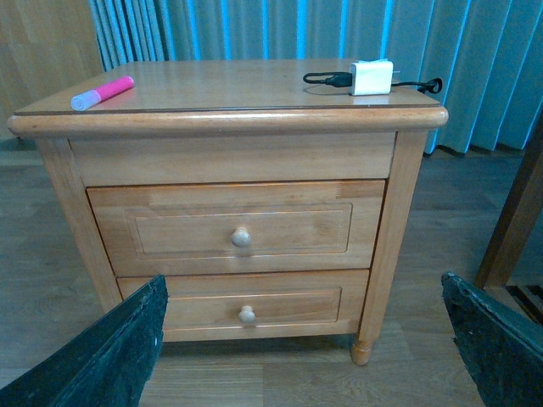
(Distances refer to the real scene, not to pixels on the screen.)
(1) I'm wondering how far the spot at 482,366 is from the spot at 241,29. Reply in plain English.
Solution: The distance is about 1.487 m.
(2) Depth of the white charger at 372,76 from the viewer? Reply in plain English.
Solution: It's about 0.409 m away.
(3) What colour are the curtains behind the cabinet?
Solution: Bright blue
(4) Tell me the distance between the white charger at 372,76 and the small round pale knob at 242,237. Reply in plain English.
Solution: About 0.258 m.
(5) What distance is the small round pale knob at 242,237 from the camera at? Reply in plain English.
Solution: It's 0.445 m away.
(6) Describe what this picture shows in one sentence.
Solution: A light wooden cabinet with two knobbed drawers stands on a grey wood-look floor in front of blue curtains, with a pink and lilac marker-like stick and a white block with a black cable on top, and two dark gripper fingers at the lower edges.
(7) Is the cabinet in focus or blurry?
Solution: In focus, fairly sharp
